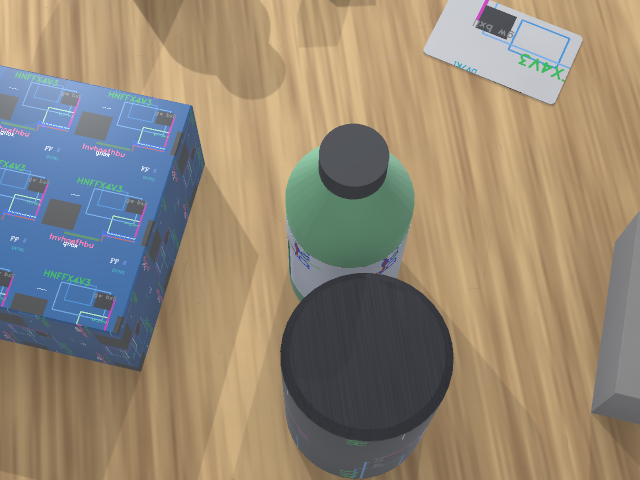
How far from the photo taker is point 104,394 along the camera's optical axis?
515mm

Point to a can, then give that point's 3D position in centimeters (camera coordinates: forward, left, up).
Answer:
[363, 373], at (40.8, -1.8, -5.6)

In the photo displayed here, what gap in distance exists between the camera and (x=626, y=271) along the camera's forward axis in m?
0.507

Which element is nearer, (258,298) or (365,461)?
(365,461)

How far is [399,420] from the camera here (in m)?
0.401

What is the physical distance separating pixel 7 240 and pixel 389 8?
279 mm

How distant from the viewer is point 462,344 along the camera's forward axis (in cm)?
52.8

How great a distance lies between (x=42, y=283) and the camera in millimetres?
466

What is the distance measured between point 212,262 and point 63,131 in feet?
0.357

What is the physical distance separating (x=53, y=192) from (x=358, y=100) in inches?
7.66

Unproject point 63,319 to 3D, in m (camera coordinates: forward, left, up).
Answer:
(0.459, 0.121, -0.037)

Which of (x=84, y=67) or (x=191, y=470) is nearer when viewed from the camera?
(x=191, y=470)

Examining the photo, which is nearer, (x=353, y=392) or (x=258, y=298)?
(x=353, y=392)

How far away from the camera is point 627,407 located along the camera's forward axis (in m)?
0.489

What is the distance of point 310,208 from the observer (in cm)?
43.6

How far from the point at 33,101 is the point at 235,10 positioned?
0.520 feet

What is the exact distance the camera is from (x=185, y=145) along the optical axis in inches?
20.01

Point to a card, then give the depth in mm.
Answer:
(504,47), 599 mm

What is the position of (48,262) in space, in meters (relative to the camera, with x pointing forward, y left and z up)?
(0.470, 0.131, -0.011)
